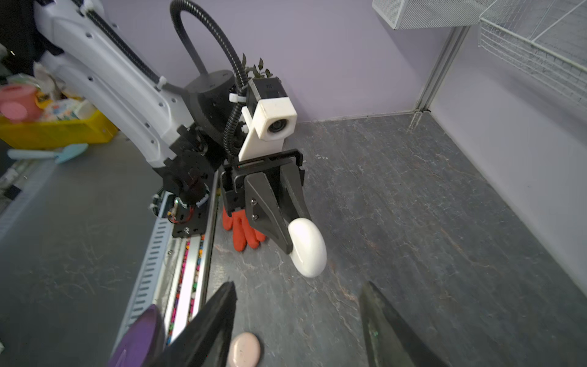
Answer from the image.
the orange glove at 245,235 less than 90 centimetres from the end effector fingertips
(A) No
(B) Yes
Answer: (B)
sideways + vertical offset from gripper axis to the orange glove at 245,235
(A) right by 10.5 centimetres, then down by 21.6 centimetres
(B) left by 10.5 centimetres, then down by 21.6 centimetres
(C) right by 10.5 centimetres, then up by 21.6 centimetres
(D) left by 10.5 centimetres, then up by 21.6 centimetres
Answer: (B)
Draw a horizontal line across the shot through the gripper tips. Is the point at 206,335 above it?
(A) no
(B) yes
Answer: (A)
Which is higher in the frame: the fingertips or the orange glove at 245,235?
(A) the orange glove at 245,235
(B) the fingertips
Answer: (A)
